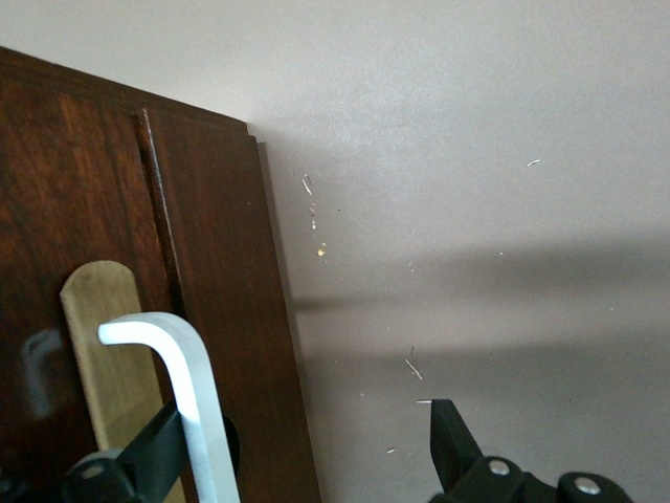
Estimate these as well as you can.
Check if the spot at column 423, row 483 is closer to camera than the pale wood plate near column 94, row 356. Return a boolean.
false
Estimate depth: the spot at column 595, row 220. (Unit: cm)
Roughly 22.7 cm from the viewpoint.
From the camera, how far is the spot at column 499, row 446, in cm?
26.4 cm or so.
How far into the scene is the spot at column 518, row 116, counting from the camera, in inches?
It's roughly 9.0 in from the lens.
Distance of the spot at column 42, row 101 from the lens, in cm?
Somewhere near 13.3 cm.
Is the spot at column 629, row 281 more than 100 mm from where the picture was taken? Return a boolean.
true
